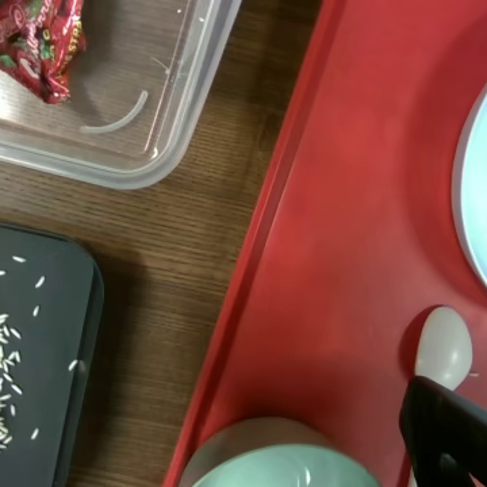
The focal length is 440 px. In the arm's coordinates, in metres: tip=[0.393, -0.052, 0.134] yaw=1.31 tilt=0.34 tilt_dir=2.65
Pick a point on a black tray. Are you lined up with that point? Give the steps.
Black tray: pixel (58, 342)
Spot straight below the gripper: (169, 273)
Gap right in the image ≈ -0.060 m
Gap up in the image ≈ -0.037 m
Image right, in the arm's axes = (cos(yaw), sin(yaw)) = (cos(1.31), sin(1.31)) = (0.258, 0.966)
Image up, in the arm's axes = (-sin(yaw), cos(yaw)) = (-0.966, 0.258)
Move = gap right × image right + gap up × image up = -0.060 × (0.258, 0.966) + (-0.037) × (-0.966, 0.258) = (0.020, -0.068) m
Goal = tip + move = (0.393, -0.052) + (0.020, -0.068) = (0.413, -0.120) m
Length of the move = √(0.020² + (-0.068)²) = 0.071 m
Lined up (within 0.02 m)? 0.071 ≥ 0.02, so no
